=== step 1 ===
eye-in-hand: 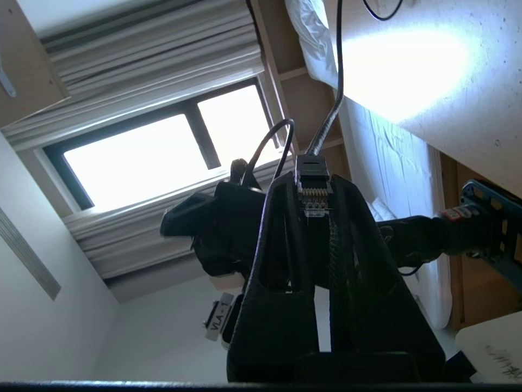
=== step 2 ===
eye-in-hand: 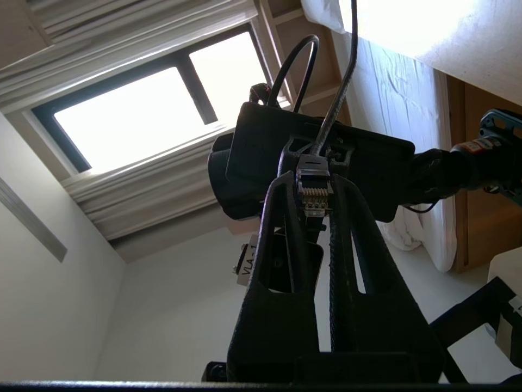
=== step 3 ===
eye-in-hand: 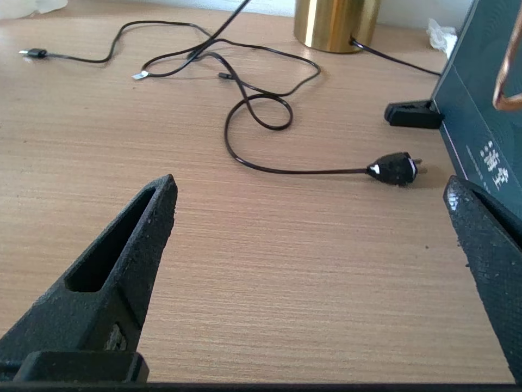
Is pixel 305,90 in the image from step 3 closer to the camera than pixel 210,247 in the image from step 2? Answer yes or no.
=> yes
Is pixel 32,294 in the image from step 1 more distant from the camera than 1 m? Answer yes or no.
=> yes
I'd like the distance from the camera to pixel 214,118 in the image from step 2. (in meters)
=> 2.74 m
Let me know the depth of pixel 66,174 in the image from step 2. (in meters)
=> 2.75 m
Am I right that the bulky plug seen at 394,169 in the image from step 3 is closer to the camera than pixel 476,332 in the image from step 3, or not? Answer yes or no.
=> no
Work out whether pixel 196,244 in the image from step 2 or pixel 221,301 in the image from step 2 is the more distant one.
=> pixel 196,244 in the image from step 2
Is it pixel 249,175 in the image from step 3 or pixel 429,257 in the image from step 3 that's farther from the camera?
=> pixel 249,175 in the image from step 3
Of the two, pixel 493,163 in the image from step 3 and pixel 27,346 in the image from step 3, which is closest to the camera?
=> pixel 27,346 in the image from step 3
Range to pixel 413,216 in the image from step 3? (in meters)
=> 0.30 m
